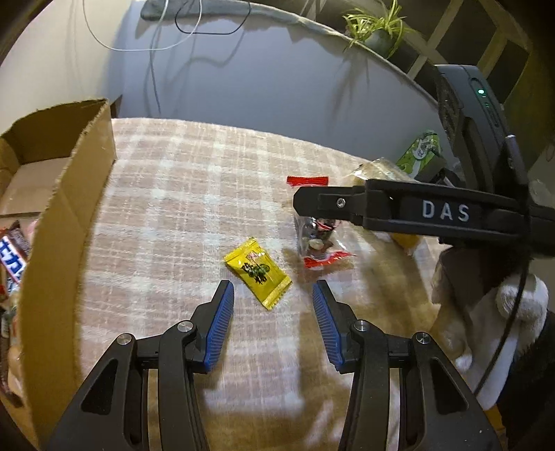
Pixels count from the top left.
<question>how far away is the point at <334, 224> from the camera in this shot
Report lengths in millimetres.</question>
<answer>166mm.</answer>
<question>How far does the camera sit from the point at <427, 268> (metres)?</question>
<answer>0.223m.</answer>
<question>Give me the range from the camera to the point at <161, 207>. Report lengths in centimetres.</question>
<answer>15.2cm.</answer>
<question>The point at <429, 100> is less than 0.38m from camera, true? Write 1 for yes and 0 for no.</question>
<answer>0</answer>
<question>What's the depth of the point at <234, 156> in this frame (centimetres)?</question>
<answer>21.1cm.</answer>
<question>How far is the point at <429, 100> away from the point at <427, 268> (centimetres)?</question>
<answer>79.1cm.</answer>
